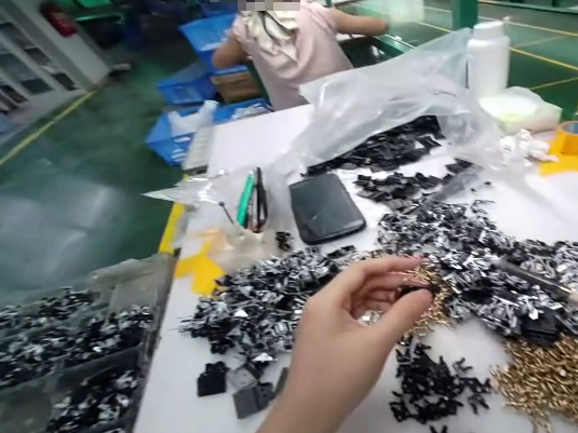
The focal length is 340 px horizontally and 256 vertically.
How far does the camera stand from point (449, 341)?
271 millimetres

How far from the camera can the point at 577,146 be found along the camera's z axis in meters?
0.383

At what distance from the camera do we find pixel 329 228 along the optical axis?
0.517 m

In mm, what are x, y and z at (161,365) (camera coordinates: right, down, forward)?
(-110, 180, 376)

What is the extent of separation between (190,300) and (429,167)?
1.233ft

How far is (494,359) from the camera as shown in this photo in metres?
0.249

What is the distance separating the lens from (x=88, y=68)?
488.0 cm

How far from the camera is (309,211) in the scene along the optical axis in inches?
22.64

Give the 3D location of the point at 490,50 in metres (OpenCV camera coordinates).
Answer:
(0.314, -0.352, 0.461)

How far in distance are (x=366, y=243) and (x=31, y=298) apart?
632 millimetres

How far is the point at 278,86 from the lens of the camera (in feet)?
4.203

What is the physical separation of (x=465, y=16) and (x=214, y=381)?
84.6 cm

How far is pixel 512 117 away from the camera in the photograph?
0.456m

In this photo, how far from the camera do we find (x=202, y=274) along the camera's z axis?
0.456 metres

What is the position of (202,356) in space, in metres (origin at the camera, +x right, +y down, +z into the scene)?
(-0.071, 0.164, 0.352)
